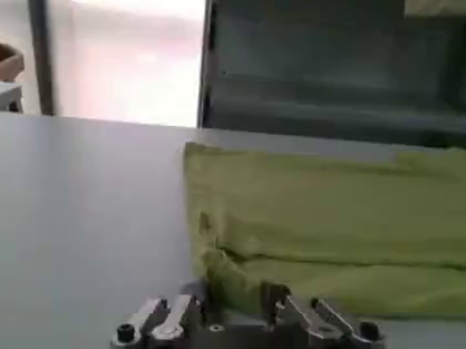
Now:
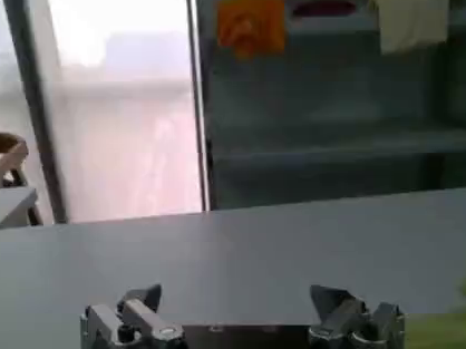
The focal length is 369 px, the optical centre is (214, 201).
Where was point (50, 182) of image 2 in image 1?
[45, 105]
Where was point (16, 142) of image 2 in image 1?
[13, 54]
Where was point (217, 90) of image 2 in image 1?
[229, 33]
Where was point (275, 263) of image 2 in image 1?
[251, 175]
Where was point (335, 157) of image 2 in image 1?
[336, 118]
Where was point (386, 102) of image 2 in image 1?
[399, 76]
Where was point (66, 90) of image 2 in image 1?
[73, 11]
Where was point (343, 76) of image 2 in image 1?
[361, 41]
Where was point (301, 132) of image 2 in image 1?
[307, 90]
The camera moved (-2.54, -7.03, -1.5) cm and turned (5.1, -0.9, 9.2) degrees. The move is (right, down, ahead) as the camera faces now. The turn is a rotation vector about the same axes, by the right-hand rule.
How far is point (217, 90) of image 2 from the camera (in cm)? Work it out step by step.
Same point in image 1: (229, 33)
Lens distortion: small
Corrected for the turn = (229, 33) rotated by (-5.1, 0.9, -9.2) degrees = (211, 70)
Disparity in y = 70 - 90 = -20 px
Pixels from centre = 70 - 201 = -131 px
Depth = (focal length · move down - pixels from centre · move ahead) / disparity = (369 · (-7.03) - (-131) · (-1.5)) / (-20) = (-2594.07 - 196.5) / (-20) = -2790.57 / (-20) = 139.5 cm
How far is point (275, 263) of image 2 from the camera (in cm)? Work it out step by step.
Same point in image 1: (251, 175)
Lens distortion: small
Corrected for the turn = (251, 175) rotated by (-5.1, 0.9, -9.2) degrees = (255, 202)
Disparity in y = 202 - 263 = -61 px
Pixels from centre = 202 - 201 = 1 px
Depth = (focal length · move down - pixels from centre · move ahead) / disparity = (369 · (-7.03) - 1 · (-1.5)) / (-61) = (-2594.07 - (-1.5)) / (-61) = -2592.57 / (-61) = 42.5 cm
